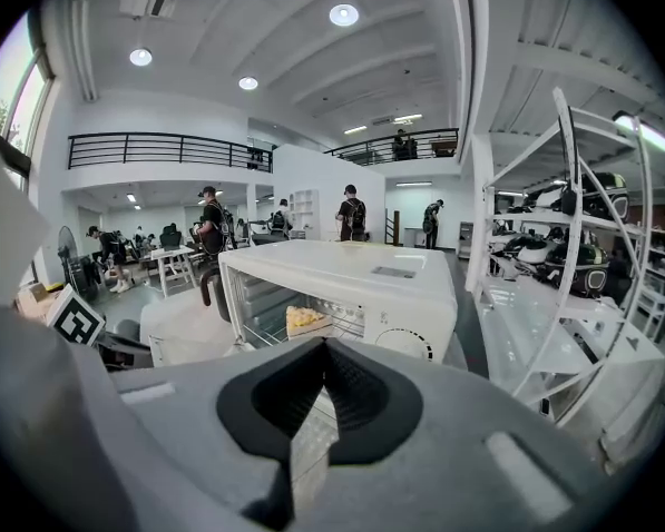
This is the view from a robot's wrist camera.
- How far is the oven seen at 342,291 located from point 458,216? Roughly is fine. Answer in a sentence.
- Between the oven seen at 342,291 and point 458,216, the distance is 5.7 m.
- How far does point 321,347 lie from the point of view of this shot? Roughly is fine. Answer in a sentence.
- Point 321,347 is at a depth of 0.1 m.
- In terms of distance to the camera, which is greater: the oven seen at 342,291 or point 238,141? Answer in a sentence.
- Checking the oven seen at 342,291 against point 238,141, the farther from the camera turns out to be point 238,141.
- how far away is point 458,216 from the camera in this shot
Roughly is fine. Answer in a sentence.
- Judging by eye, point 458,216 is 4.2 m from the camera.
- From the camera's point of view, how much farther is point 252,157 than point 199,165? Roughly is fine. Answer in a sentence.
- Depth-wise, point 252,157 exceeds point 199,165 by 1.2 m.
